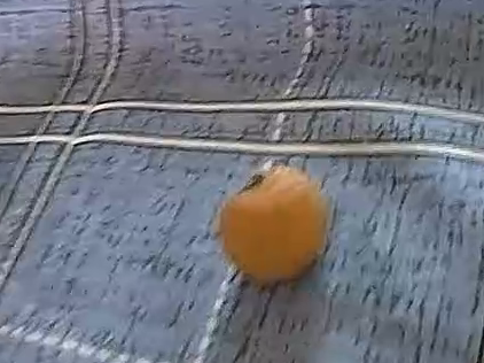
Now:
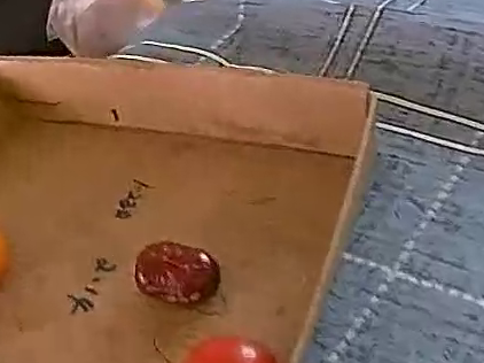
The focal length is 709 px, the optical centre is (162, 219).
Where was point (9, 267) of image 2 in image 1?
out of view
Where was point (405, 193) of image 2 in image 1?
out of view
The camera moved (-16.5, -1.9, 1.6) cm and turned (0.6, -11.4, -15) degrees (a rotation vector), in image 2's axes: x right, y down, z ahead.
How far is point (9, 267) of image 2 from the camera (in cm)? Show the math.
In image 1: out of view, so can't triangulate
Depth by eye ≈ 29.7 cm
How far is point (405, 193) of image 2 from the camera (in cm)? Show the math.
In image 1: out of view, so can't triangulate
Depth by eye ≈ 27.1 cm
